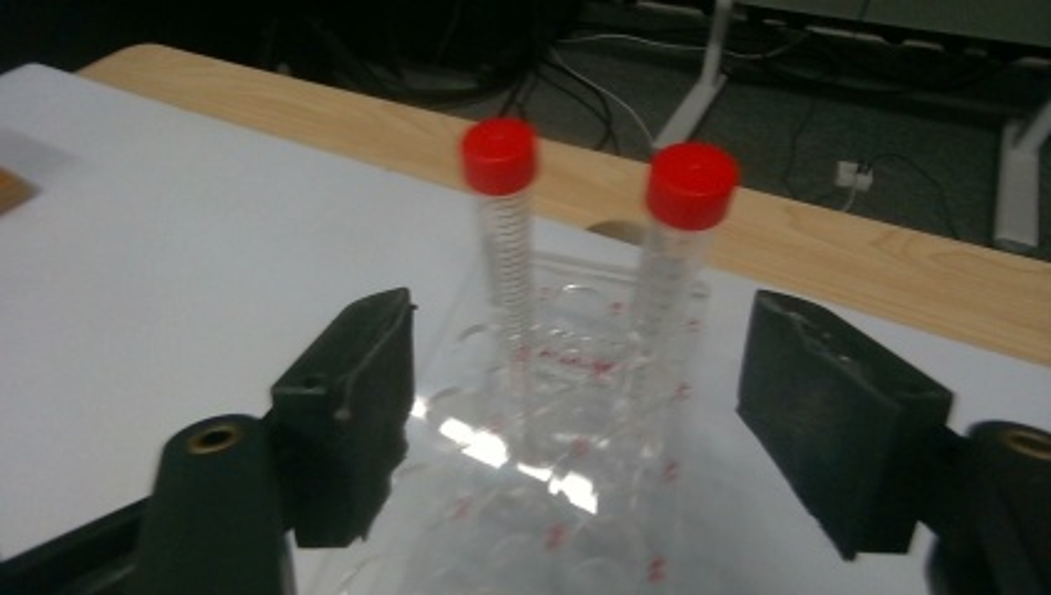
Can I get the width of the red cap at (x=695, y=167)? Report lengths in m. Digits only.

0.019

how far away is the red cap at (x=695, y=167) from the camera in this shot
Report lengths in m. Digits only.

0.127

